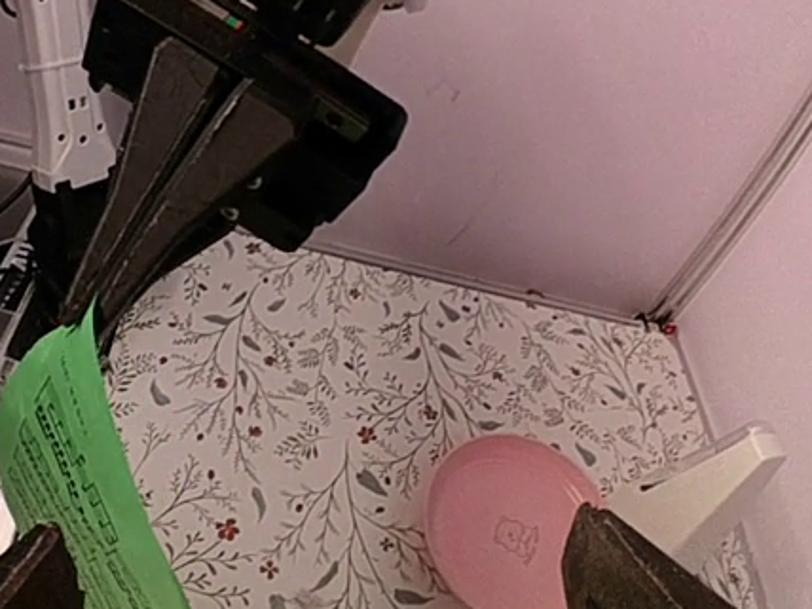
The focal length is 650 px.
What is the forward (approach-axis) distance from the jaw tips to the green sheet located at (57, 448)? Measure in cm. 6 cm.
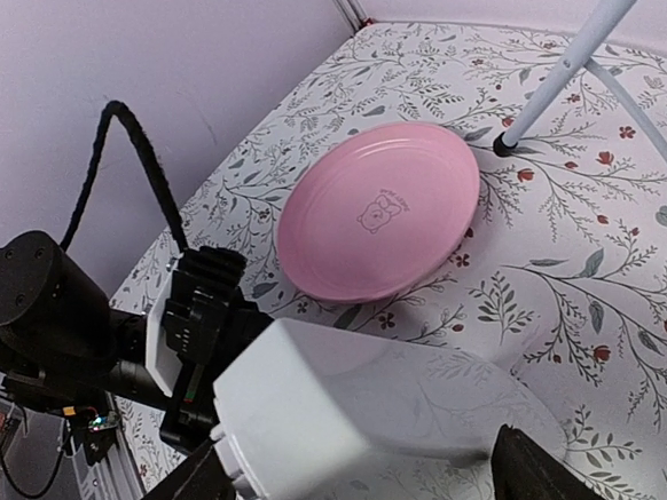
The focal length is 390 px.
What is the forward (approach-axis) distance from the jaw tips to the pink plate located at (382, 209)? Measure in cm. 28 cm.
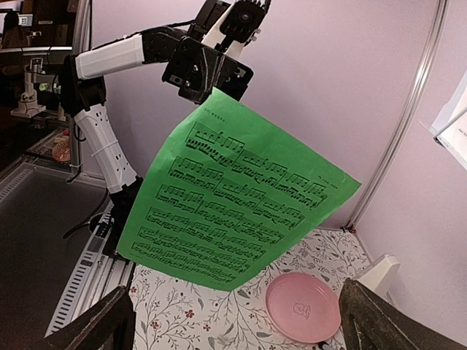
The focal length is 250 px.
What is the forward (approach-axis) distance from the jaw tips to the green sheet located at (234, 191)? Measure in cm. 15 cm.
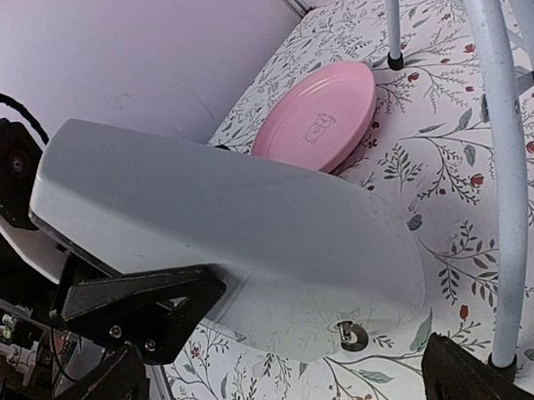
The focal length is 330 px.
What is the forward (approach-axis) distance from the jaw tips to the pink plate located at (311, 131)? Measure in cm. 35 cm.
